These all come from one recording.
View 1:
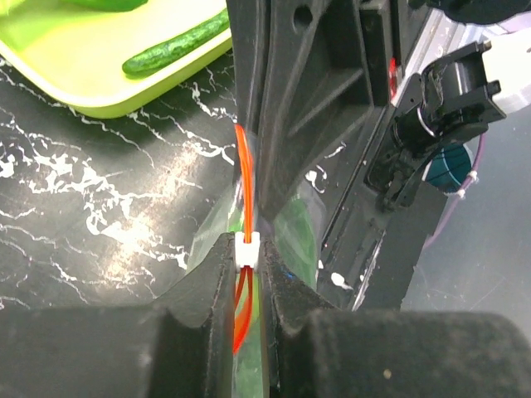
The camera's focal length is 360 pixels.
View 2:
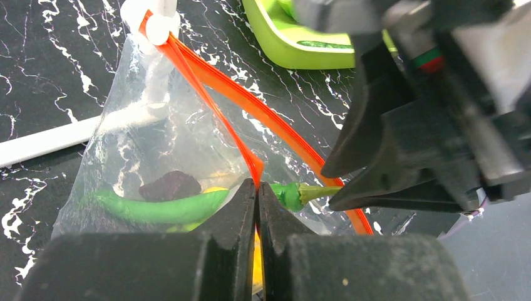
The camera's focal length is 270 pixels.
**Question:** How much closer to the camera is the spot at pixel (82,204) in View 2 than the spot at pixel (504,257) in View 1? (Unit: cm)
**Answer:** 18.2 centimetres

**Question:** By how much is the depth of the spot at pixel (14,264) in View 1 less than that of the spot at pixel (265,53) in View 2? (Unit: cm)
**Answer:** 13.9 centimetres

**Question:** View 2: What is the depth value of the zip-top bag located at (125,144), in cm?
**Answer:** 35.2 centimetres

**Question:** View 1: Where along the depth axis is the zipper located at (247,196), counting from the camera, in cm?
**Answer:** 14.7 centimetres

